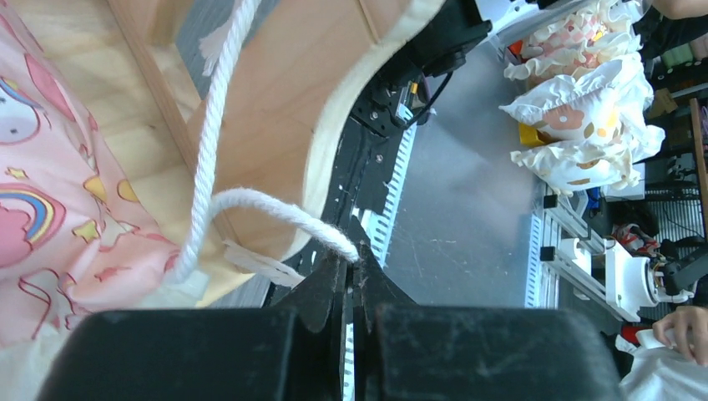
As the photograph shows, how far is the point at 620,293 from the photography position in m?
0.789

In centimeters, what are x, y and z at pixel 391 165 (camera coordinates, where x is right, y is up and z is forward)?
(5.0, 4.9, 47.9)

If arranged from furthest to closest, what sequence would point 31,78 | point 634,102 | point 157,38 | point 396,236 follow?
point 634,102
point 396,236
point 157,38
point 31,78

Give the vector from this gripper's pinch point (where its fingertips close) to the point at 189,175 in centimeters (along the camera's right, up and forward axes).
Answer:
(-10.1, 3.5, 7.8)

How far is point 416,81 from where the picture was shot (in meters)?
0.538

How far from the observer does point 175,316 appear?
3.4cm

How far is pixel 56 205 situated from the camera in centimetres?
13.7

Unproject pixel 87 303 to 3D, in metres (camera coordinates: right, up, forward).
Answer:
(-0.100, -0.038, 0.134)

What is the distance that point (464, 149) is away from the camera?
0.594m

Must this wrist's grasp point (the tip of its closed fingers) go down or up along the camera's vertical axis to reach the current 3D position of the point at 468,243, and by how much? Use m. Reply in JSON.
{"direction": "down", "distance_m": 0.045}

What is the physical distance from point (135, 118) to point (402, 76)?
1.093 ft

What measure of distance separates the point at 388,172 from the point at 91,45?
33.7 centimetres

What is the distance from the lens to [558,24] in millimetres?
665

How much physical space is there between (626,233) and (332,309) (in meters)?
3.738

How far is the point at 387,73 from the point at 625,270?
738 mm

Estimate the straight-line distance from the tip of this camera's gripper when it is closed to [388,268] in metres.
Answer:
0.310

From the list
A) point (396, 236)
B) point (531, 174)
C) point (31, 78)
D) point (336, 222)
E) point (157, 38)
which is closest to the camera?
point (31, 78)

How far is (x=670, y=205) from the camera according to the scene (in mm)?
2867

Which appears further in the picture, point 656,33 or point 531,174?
point 656,33

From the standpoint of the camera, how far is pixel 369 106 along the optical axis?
0.462 m

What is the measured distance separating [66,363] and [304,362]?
0.084ft

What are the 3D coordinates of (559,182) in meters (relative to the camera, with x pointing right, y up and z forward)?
(0.398, 0.039, 0.692)

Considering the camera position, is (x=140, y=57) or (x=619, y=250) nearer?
(x=140, y=57)

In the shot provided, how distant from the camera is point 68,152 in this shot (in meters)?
0.149

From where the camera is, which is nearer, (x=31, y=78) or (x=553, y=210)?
(x=31, y=78)

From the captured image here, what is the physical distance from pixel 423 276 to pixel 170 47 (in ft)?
1.290

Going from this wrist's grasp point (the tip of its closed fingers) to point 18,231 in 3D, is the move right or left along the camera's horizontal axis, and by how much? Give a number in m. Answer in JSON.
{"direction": "left", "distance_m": 0.116}
